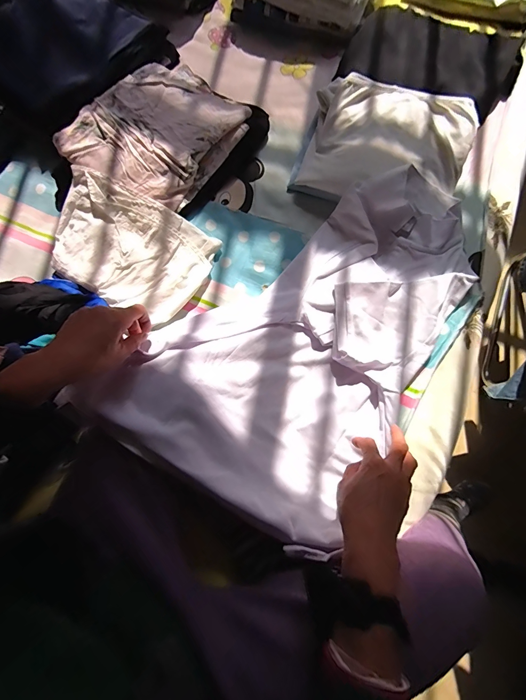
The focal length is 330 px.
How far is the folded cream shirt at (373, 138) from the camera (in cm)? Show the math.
Edge pixels: (309, 140), (475, 139)
True size ~ 32.3 cm
Size in pixels = sqrt((475 - 309)**2 + (140 - 139)**2) = 166 px
Distance from the camera = focal length * true size / size in pixels = 330 * 32.3 / 166 = 64.2 cm
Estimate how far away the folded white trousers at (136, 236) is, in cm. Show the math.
Edge pixels: (61, 212), (203, 284)
True size ~ 30.1 cm
Size in pixels = sqrt((203 - 61)**2 + (284 - 212)**2) = 159 px
Distance from the camera = focal length * true size / size in pixels = 330 * 30.1 / 159 = 62.5 cm
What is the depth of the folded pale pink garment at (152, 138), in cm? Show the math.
Edge pixels: (53, 143), (250, 110)
True size ~ 38.9 cm
Size in pixels = sqrt((250 - 53)**2 + (143 - 110)**2) = 200 px
Distance from the camera = focal length * true size / size in pixels = 330 * 38.9 / 200 = 64.2 cm
